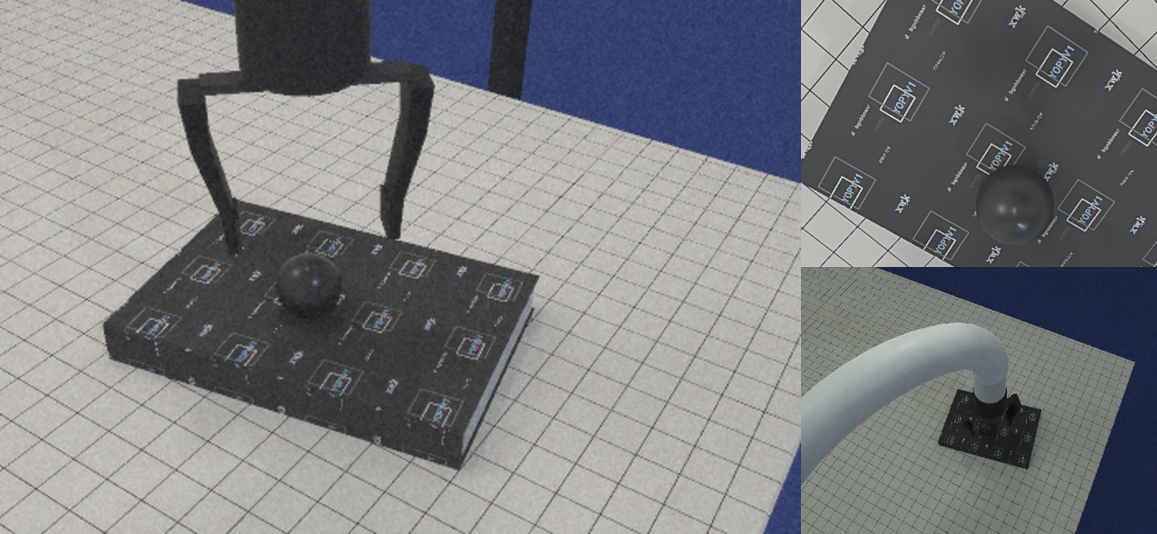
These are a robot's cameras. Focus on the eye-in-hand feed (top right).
The ball @ x=1014, y=204 is it farther from camera than the book @ x=1046, y=107? -> nope
Is the surface at x=876, y=43 less than 13 centimetres out from the lens? -> nope
Please compute the straight-line distance between the book @ x=1046, y=107 and the ball @ x=1014, y=204. [centimetres] Round it. Spell it out. -> six centimetres
How far is the surface at x=1066, y=176 from where the picture was taken, in centimetres? Round it. Spell it out. -> twenty centimetres
I want to know how far the surface at x=1156, y=219 is from the camera. [centimetres] Round it. Spell it out. -> twenty centimetres
Give the depth of the surface at x=1041, y=131 relative to the camera. [centimetres] Round it. Spell it out. -> nineteen centimetres
